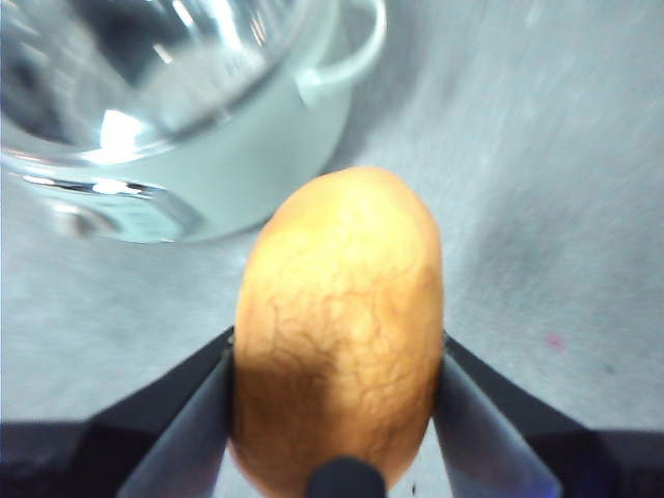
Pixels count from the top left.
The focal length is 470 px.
Question: the pot located at (209,136) vs the potato located at (337,327), which is further away
Answer: The pot

Question: Find the distance between the potato located at (337,327) and the pot located at (209,136). [centimeters]
Answer: 17.9 cm

Question: How much extra depth does point (189,104) have over point (303,83)? [centimeters]
Answer: 12.3 cm

Question: What's the depth to point (486,158)? [centimeters]
Answer: 36.1 cm

Question: distance camera point (639,336)
[centimeters]
Answer: 30.9 cm

Question: how far is point (639,336) from point (78,384) in real life
[centimeters]
Answer: 39.2 cm

